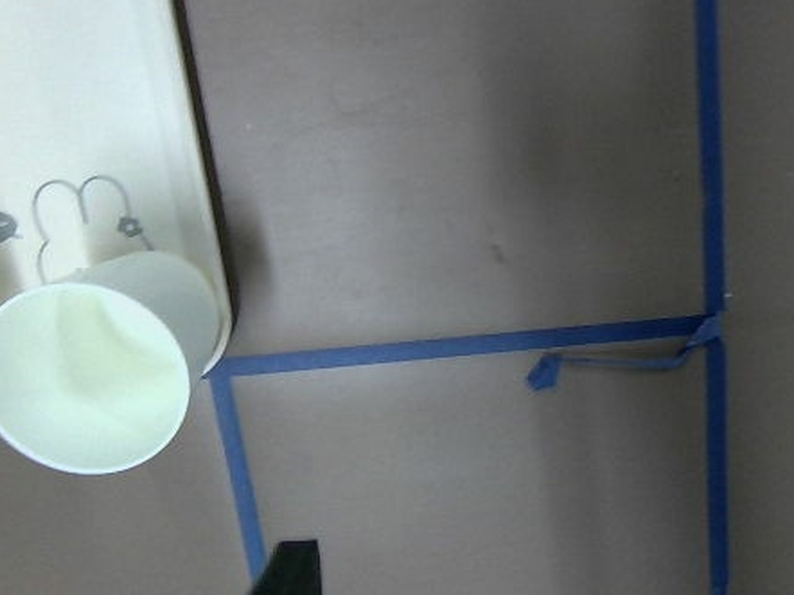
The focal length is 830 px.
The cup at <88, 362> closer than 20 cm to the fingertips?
No

